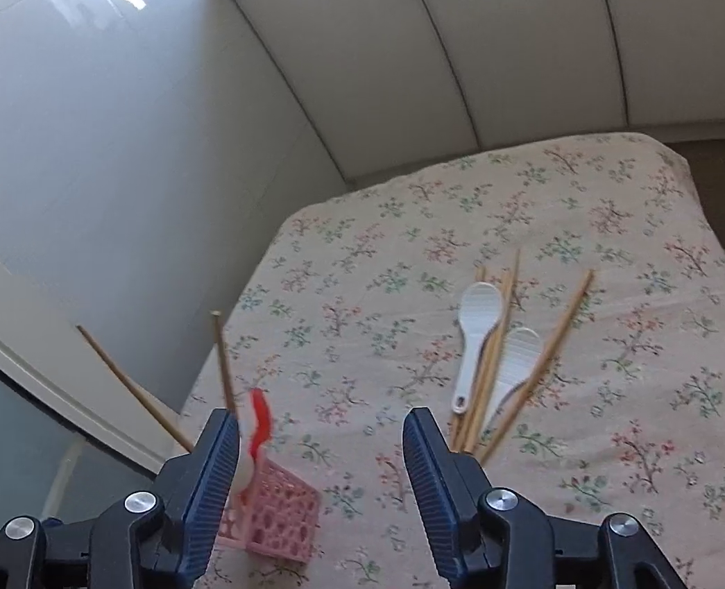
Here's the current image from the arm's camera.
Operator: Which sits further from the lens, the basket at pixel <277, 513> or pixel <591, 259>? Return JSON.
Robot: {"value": "pixel <591, 259>"}
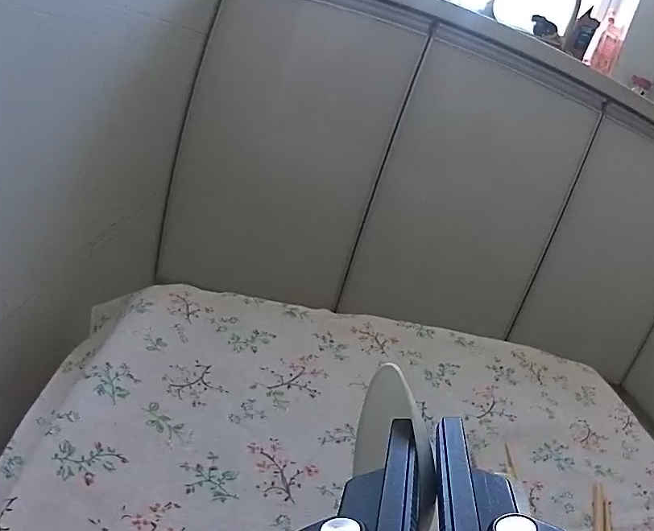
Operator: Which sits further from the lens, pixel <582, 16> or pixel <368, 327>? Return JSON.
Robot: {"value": "pixel <582, 16>"}
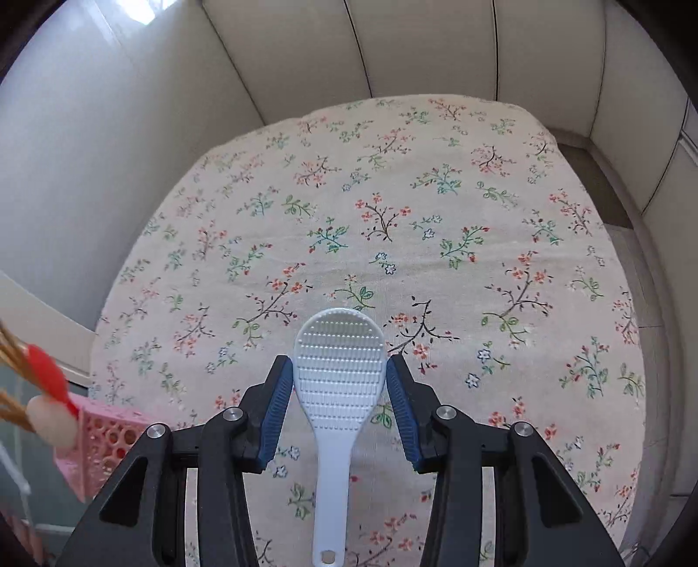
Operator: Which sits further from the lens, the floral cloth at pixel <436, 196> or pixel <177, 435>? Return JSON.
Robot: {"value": "floral cloth at pixel <436, 196>"}
